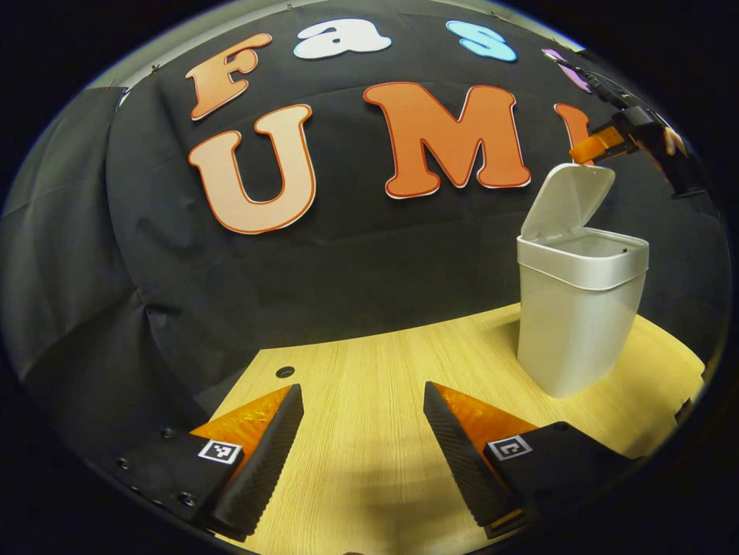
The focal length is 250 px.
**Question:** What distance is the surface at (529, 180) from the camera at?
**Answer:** about 0.188 metres

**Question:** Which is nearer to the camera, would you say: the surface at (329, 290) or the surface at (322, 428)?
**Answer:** the surface at (322, 428)

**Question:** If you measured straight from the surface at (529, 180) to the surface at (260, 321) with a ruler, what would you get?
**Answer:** about 0.337 metres

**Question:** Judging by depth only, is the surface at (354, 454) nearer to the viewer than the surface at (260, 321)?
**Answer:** yes

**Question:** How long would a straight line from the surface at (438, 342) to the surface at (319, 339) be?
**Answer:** about 0.138 metres

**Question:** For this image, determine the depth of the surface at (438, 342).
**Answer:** about 0.251 metres

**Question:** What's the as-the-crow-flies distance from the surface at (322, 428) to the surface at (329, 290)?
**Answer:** about 0.149 metres

